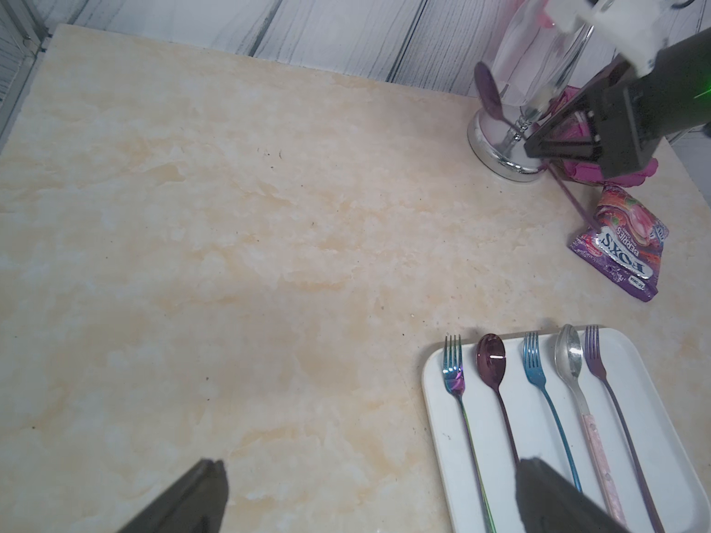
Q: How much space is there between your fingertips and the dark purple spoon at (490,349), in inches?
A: Approx. 10.6 in.
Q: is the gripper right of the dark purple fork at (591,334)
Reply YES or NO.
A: NO.
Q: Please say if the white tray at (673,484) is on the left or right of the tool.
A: Right.
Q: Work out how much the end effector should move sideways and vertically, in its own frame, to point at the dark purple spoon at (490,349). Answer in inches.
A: Right: 5.5 in and down: 4.6 in.
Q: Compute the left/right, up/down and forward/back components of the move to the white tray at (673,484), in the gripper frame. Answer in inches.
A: Right: 13.5 in, down: 9.5 in and forward: 5.6 in.
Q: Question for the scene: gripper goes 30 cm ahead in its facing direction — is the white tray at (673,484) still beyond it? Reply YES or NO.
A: NO.
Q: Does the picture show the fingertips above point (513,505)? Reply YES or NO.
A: YES.
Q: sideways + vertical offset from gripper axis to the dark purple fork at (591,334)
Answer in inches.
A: Right: 11.2 in and down: 5.2 in.
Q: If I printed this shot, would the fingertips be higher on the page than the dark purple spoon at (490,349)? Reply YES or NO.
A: NO.
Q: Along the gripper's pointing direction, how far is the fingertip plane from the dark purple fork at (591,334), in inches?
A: Approx. 9.7 in.
